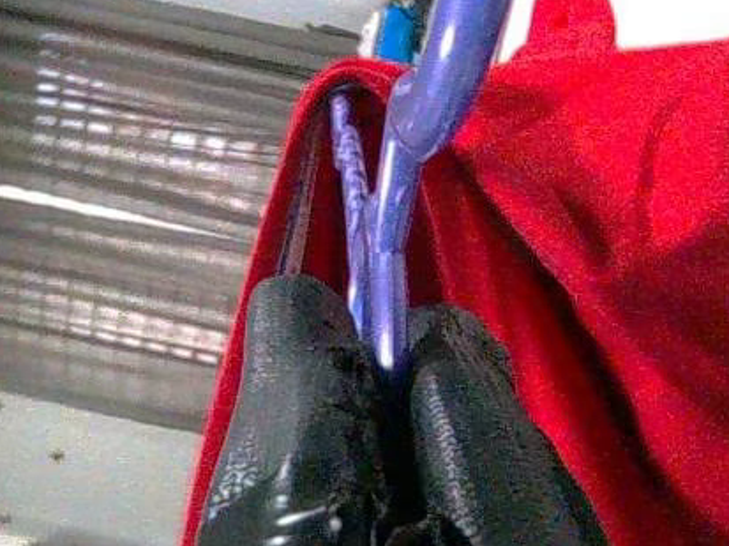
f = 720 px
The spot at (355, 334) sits 8.4 centimeters from the camera.
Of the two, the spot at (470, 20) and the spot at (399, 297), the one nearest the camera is the spot at (470, 20).
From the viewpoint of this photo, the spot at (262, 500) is 5.9 centimeters away.
